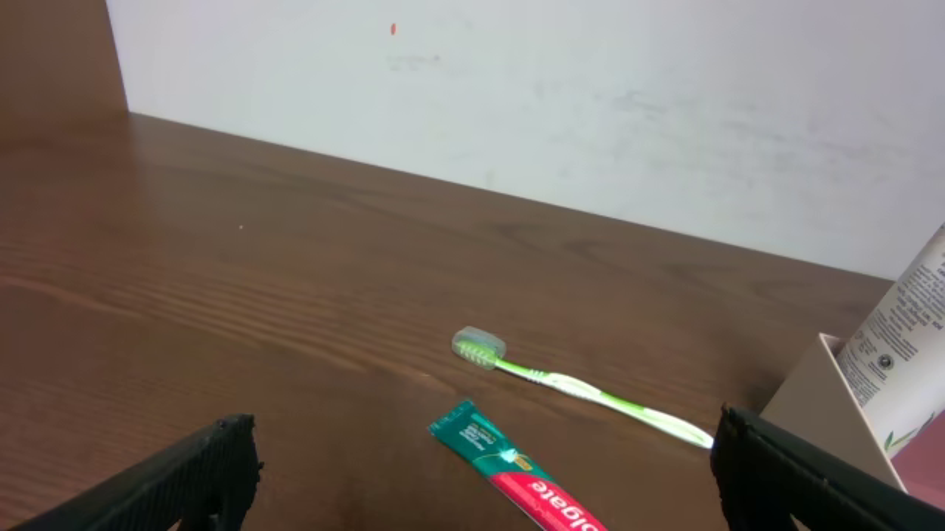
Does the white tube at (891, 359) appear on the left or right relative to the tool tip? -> Right.
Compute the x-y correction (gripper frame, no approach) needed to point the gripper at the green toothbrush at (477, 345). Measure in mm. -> Right by 2 millimeters, down by 137 millimeters.
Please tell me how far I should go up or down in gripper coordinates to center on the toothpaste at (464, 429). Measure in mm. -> Down by 145 millimeters.
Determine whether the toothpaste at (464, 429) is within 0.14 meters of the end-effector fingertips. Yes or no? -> No.
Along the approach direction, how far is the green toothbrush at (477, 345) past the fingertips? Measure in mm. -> 222 millimeters.
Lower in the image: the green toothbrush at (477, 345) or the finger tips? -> The finger tips.
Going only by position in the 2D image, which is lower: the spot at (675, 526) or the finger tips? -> The spot at (675, 526).
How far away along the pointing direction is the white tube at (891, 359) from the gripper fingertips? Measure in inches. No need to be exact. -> 5 inches.
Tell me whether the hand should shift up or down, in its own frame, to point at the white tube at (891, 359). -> Down.
